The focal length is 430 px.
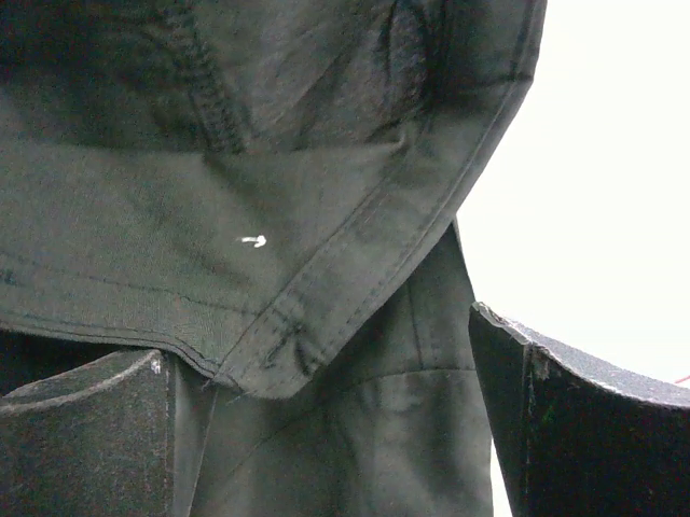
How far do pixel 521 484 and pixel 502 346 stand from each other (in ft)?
0.110

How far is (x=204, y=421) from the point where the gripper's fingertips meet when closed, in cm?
5.8

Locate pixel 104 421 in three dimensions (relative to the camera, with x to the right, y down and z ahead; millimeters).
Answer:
(-43, 27, 72)

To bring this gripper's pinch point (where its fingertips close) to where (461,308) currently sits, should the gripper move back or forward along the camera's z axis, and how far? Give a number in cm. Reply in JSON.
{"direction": "forward", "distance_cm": 5.7}

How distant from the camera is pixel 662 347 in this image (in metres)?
0.264

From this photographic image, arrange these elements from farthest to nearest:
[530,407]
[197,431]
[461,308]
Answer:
[461,308] → [197,431] → [530,407]

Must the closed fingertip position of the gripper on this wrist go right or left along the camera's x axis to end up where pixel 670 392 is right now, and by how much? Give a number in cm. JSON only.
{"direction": "right", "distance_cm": 5.4}

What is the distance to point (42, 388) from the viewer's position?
0.246 ft

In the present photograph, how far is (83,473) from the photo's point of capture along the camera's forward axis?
0.225ft

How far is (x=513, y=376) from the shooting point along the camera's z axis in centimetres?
10.6

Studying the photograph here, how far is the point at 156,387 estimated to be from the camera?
9.2cm

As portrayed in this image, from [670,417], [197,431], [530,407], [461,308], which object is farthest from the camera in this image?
[461,308]

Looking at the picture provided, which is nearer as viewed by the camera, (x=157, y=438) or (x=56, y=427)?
(x=56, y=427)

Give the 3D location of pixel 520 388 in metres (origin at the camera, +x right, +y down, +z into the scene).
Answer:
(0.041, 0.030, 0.102)

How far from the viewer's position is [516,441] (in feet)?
0.343

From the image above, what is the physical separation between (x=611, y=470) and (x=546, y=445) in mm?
23

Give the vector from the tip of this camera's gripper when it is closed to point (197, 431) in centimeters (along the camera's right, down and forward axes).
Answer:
(-4.2, 3.1, -3.3)

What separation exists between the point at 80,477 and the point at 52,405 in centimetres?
1.6

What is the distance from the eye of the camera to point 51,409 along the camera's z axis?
0.197ft

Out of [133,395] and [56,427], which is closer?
[56,427]

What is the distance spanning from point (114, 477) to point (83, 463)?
0.011 meters

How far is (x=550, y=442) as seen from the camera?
0.285ft

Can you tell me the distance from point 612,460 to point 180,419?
0.303 feet

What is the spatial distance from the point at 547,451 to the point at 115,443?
85 mm

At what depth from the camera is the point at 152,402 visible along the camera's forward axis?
8.9cm

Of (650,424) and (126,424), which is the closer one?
(650,424)

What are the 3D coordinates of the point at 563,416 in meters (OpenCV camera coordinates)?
(0.041, 0.030, 0.081)
